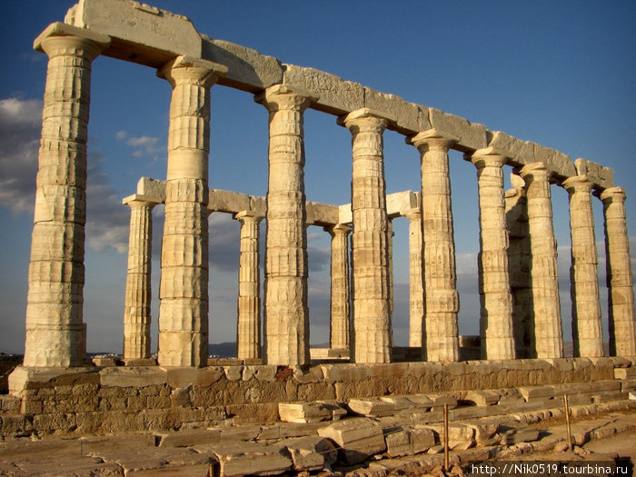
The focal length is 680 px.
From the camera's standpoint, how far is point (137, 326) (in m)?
22.9

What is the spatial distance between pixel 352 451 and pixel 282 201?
656cm

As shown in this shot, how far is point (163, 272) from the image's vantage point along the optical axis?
48.5ft

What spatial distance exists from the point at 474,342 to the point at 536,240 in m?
6.34

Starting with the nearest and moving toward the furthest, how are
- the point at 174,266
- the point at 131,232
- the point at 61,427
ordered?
the point at 61,427
the point at 174,266
the point at 131,232

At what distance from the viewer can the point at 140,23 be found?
570 inches

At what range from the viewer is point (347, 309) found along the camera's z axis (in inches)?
1166

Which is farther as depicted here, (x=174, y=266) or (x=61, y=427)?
(x=174, y=266)

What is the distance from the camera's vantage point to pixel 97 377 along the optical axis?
1270 centimetres

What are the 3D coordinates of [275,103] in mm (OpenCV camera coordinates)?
(-1052, -3370, 16922)

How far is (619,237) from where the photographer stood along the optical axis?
89.1ft

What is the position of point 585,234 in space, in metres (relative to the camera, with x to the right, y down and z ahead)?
(10.07, -0.14, 25.58)

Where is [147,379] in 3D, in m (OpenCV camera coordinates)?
(-3.32, 2.75, 13.25)

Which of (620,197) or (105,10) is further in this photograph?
(620,197)

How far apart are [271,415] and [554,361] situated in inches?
444

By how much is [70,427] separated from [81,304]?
2385 mm

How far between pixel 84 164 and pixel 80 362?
3931 millimetres

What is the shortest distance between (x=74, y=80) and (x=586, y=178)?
19306mm

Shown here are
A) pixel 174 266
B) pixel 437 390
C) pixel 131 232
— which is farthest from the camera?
pixel 131 232

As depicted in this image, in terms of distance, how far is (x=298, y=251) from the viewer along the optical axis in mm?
16531

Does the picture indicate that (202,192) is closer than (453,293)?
Yes

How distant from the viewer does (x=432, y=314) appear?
19672 millimetres

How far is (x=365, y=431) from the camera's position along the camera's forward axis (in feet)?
41.9
